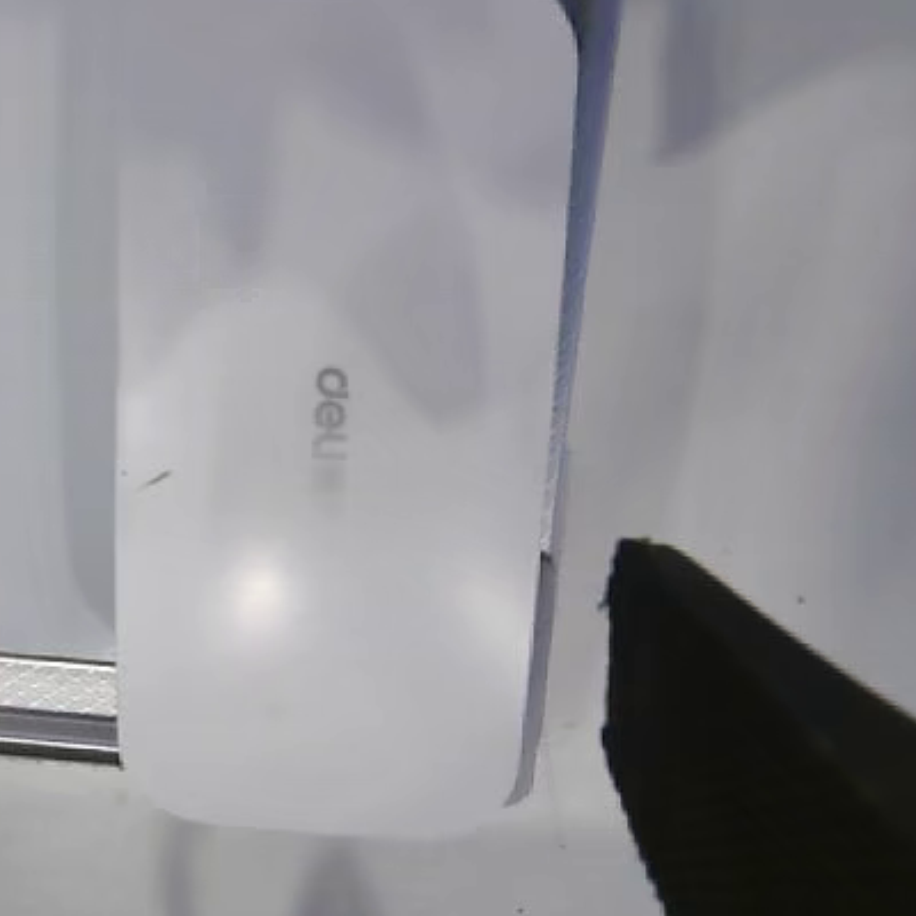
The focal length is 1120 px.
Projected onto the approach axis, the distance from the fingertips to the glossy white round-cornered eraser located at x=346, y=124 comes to 6 cm.
